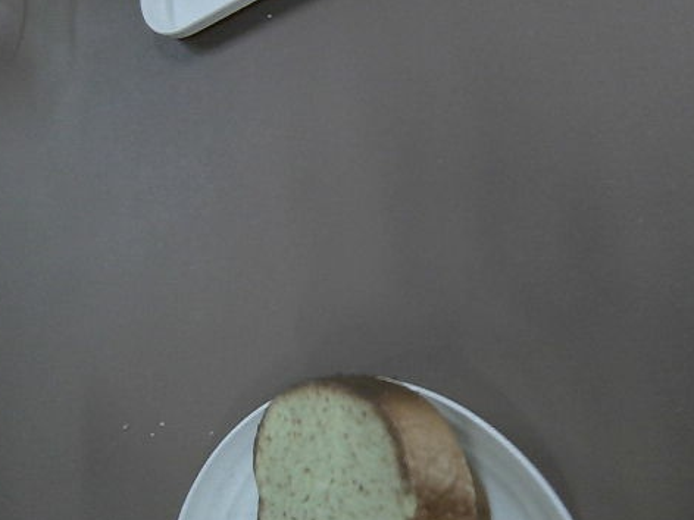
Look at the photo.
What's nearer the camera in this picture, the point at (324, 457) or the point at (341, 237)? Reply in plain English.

Between the point at (324, 457) and the point at (341, 237), the one that comes first in depth is the point at (324, 457).

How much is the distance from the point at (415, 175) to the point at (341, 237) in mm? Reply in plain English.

The point at (341, 237) lies at a distance from the point at (415, 175) of about 47 millimetres.

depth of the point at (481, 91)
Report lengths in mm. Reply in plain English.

The z-distance from the camera to the point at (481, 91) is 305 millimetres.

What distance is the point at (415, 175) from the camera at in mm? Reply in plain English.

The point at (415, 175) is at a depth of 315 millimetres.

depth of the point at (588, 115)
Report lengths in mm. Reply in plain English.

The point at (588, 115) appears at a camera distance of 276 millimetres.

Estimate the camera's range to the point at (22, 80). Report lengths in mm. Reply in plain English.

The distance from the camera to the point at (22, 80) is 507 millimetres.

